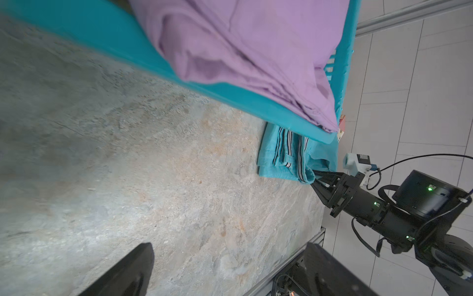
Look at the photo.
| end effector tip to the blue fabric located at 291,154 distance | 282 millimeters |
